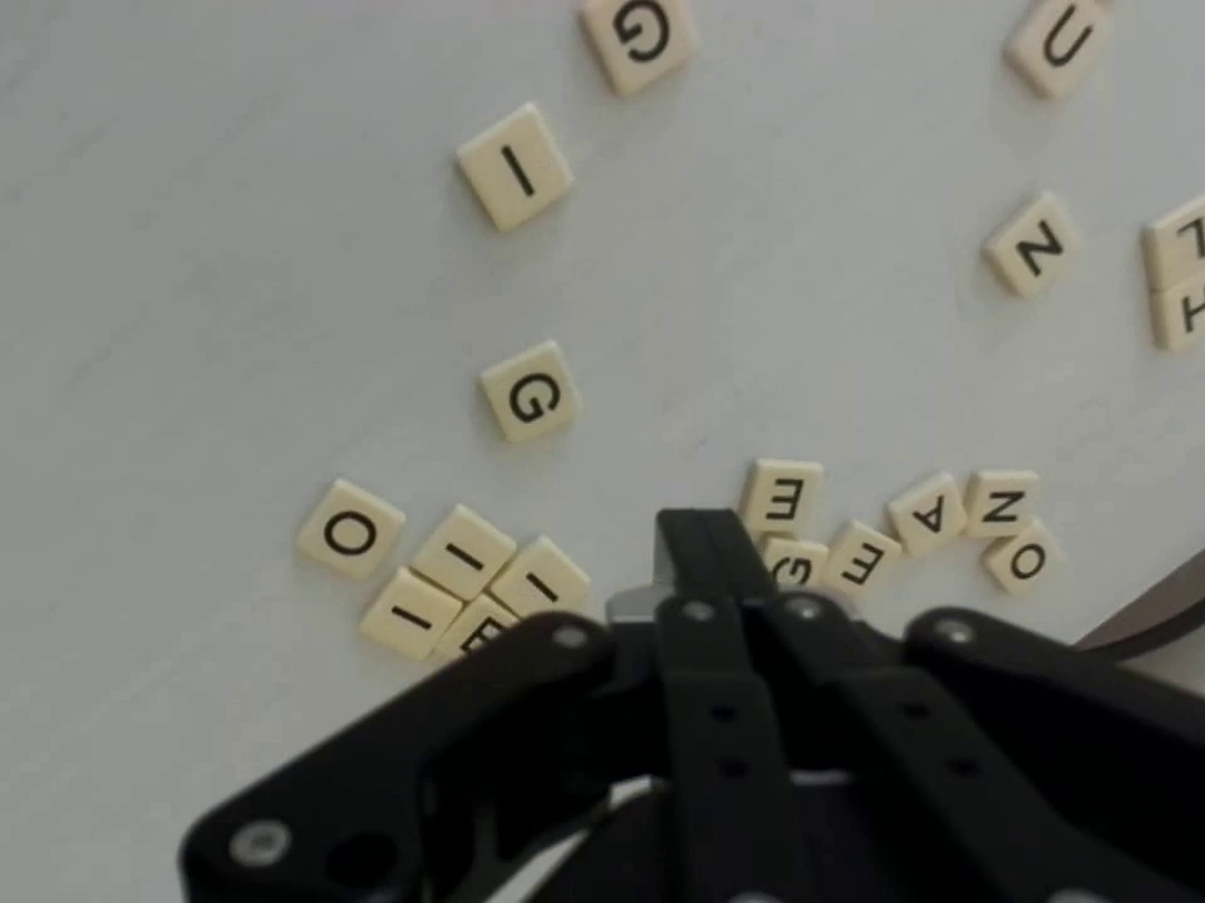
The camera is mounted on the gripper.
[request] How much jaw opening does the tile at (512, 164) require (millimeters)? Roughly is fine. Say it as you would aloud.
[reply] Eighteen millimetres.
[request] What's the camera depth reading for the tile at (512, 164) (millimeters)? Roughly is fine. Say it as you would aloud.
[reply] One hundred eighty-five millimetres.
